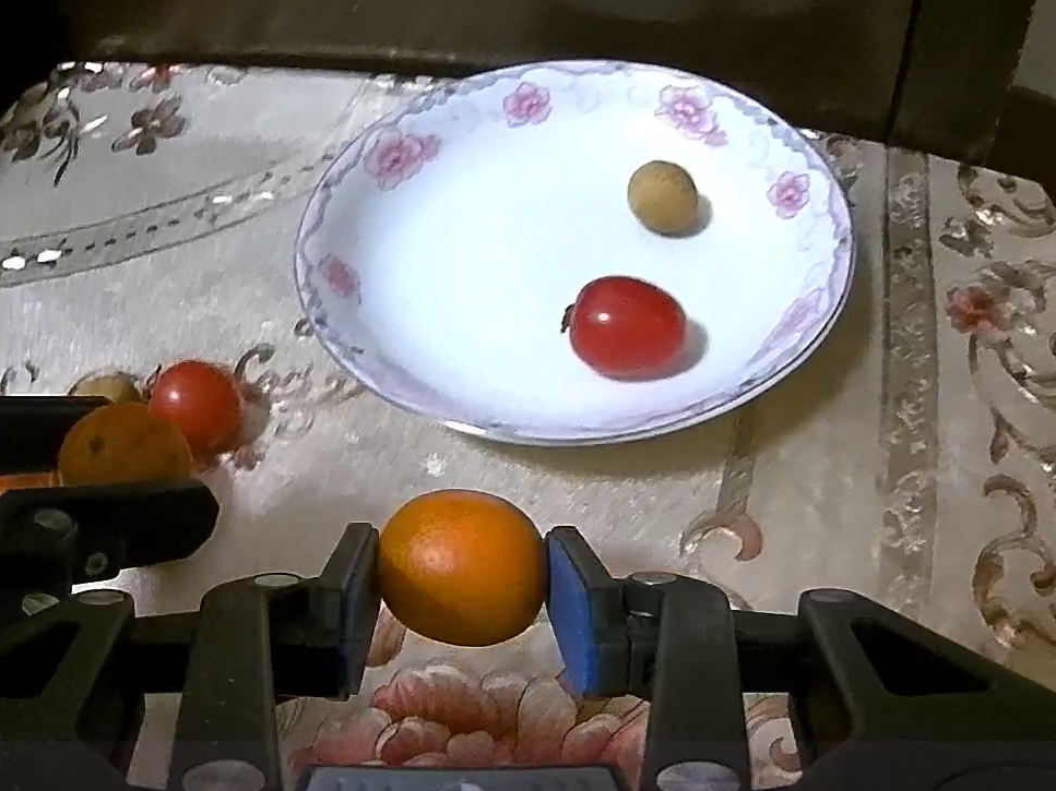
1. Depth comparison between the plate located at [452, 232] and the silvery floral cloth located at [944, 464]: which is farther? Use a full sentence.
Ranking the plate located at [452, 232] and the silvery floral cloth located at [944, 464] by depth, the farther comes out as the plate.
2. need width of the red tomato located at [628, 331]
Give it in cm. Use a full sentence.
The real-world width of the red tomato located at [628, 331] is close to 3.3 cm.
3. Find the distance between the red tomato located at [628, 331] and the camera. Give it in cm. Use a full sentence.
Along the camera's viewing axis, the red tomato located at [628, 331] is 22.7 cm out.
